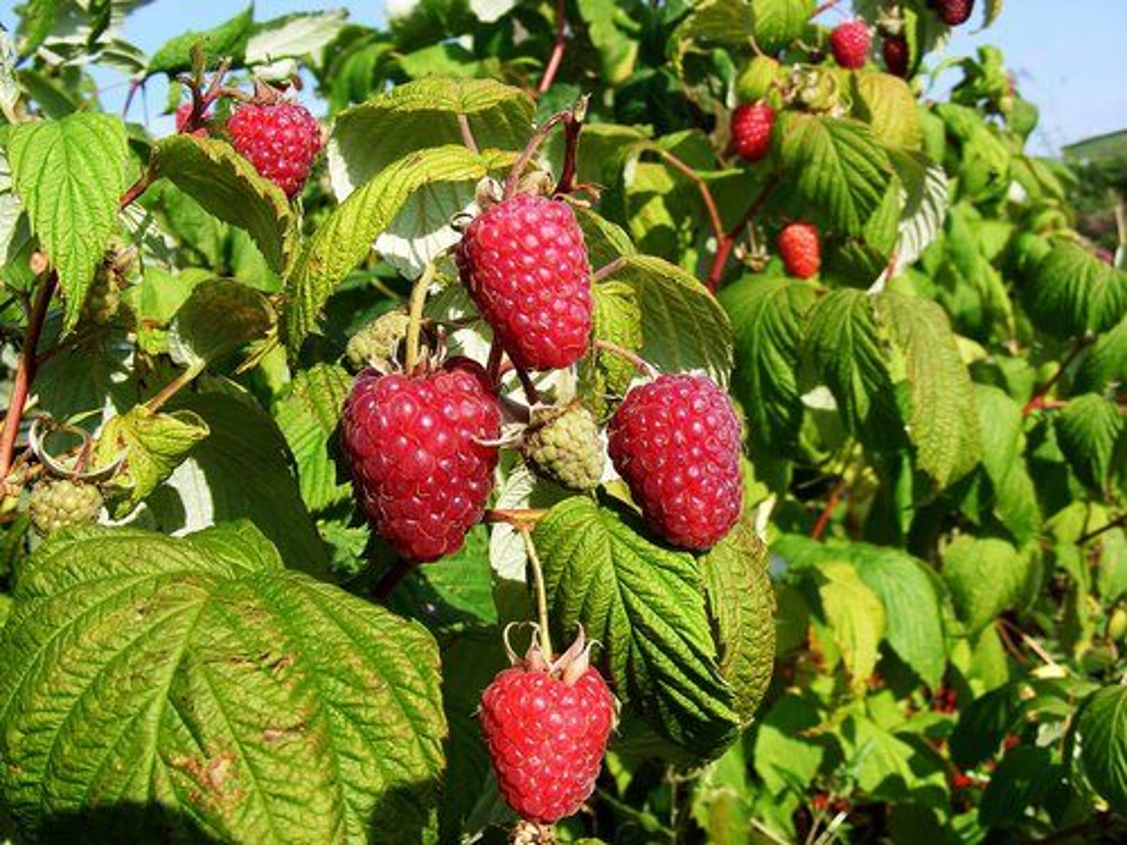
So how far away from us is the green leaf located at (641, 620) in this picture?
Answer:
~244 mm
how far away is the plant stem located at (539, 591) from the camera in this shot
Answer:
~244 mm
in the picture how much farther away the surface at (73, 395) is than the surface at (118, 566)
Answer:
~78 mm
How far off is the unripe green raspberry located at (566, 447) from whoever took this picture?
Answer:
~240 mm
